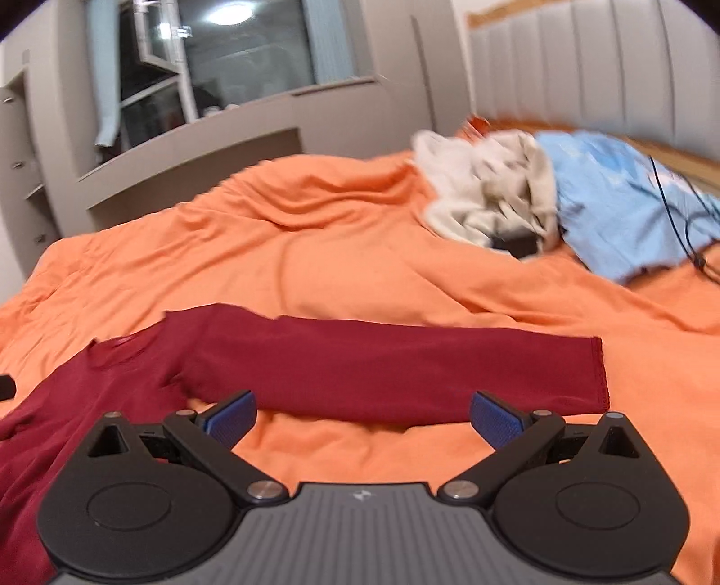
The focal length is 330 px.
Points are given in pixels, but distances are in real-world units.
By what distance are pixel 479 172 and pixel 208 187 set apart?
1.678 m

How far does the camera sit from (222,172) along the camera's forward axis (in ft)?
5.554

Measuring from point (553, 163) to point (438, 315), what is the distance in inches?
15.52

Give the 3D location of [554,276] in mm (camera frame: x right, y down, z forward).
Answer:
(241, -46, 375)

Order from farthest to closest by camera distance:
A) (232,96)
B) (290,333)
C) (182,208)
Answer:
1. (232,96)
2. (182,208)
3. (290,333)

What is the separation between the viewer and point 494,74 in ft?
3.227

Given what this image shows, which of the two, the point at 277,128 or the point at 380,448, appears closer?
the point at 380,448

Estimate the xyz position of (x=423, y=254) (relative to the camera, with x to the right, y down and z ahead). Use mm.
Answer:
(78, -77, 434)

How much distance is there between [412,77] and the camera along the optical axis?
1.507 meters

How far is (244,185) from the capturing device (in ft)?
2.741

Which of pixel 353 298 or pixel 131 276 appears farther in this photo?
pixel 131 276

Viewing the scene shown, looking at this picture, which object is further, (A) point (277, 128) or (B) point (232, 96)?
(B) point (232, 96)

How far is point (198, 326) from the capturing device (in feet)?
1.447

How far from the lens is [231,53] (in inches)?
71.41

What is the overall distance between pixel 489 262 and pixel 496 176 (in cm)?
24.8

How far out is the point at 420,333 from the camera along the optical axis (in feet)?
1.127

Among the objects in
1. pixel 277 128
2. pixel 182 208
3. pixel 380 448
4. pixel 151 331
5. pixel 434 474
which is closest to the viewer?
pixel 434 474

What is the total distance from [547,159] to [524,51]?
30.49 inches

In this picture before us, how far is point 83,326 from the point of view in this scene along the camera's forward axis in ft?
1.871

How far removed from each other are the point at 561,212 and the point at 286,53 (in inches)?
99.54

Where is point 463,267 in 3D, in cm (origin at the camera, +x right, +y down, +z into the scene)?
(12.0, -5.4, 39.3)

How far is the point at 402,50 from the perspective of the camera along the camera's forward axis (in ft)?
4.631

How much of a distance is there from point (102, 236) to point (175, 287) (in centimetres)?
81.5
